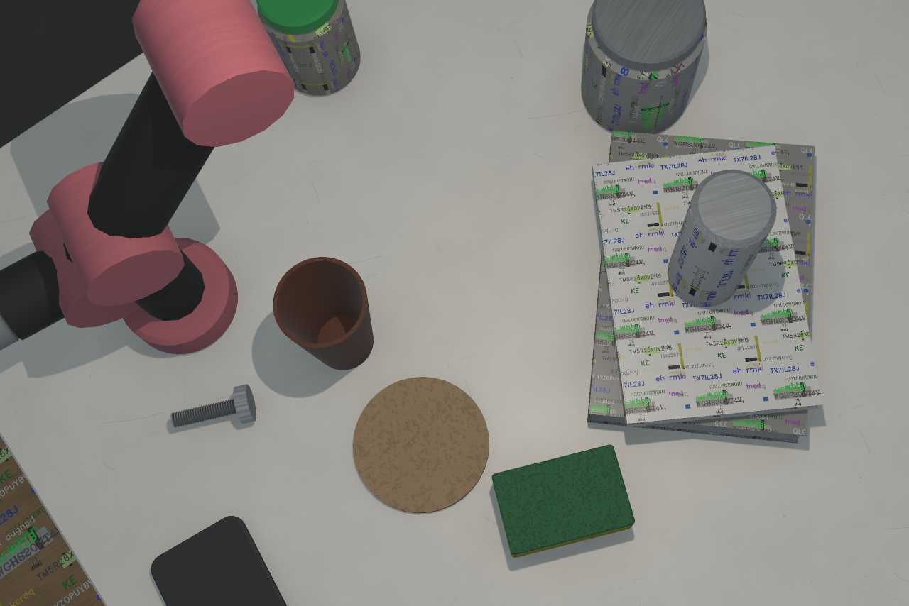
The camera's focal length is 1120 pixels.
Along the camera's viewing axis, the sponge at [562, 501] is 802mm out.
Comparing how far pixel [120, 125] and the jar at [641, 62] are from the camera, the nearer is the jar at [641, 62].
As the crow flies, the sponge at [562, 501] to the cup at [325, 311] is 231mm.
